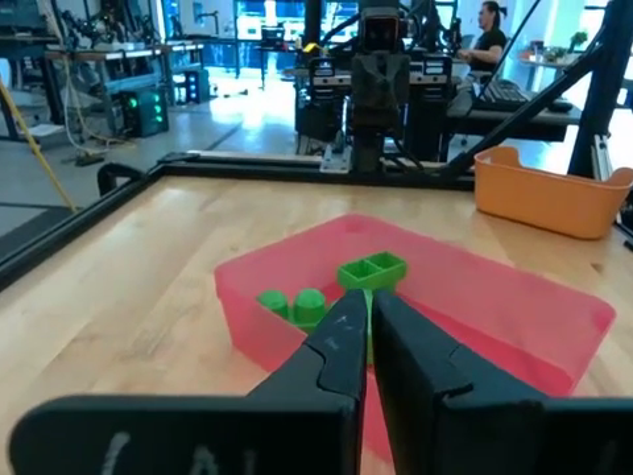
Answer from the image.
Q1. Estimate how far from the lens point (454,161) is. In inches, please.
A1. 28.6 in.

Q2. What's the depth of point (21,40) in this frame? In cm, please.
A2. 402.2 cm.

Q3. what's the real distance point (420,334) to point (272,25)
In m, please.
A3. 5.284 m.

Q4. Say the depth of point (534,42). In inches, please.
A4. 153.6 in.

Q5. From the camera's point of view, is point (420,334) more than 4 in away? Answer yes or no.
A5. No.

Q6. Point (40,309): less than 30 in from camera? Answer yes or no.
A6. Yes.

